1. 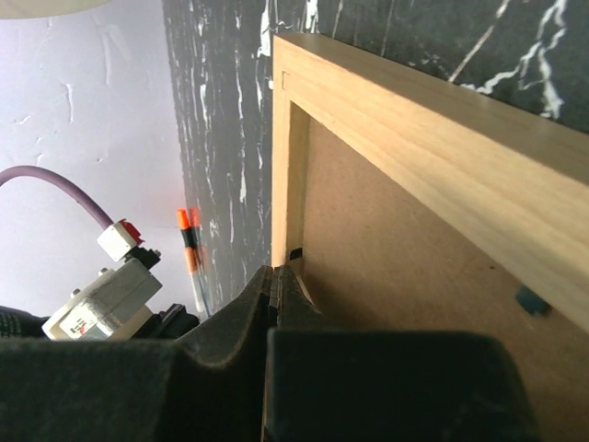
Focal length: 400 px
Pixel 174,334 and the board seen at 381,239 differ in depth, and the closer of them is the board seen at 381,239.
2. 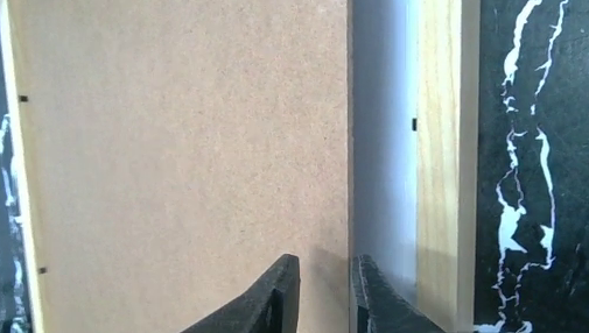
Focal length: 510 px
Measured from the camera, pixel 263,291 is 11.2 cm away.
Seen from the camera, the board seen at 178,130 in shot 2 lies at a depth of 25.7 cm.
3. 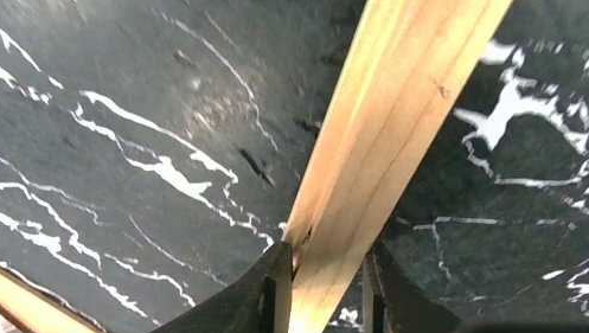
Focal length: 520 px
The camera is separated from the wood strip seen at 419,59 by 9.9 cm.
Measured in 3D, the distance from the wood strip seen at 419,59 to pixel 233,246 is 9.4 cm.
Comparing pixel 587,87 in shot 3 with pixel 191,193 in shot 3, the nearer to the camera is pixel 587,87 in shot 3.
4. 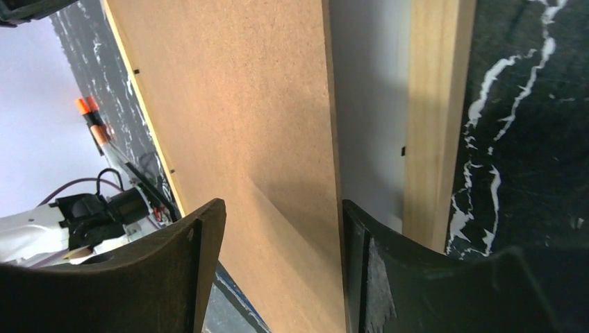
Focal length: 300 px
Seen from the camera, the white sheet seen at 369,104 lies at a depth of 14.2 cm.
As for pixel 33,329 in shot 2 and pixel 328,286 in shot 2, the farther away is pixel 33,329 in shot 2.
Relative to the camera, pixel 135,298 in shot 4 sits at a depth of 6.5 cm.
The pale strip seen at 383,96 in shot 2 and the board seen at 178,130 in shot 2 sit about 11.4 cm from each other.
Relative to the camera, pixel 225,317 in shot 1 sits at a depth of 9.1 cm.
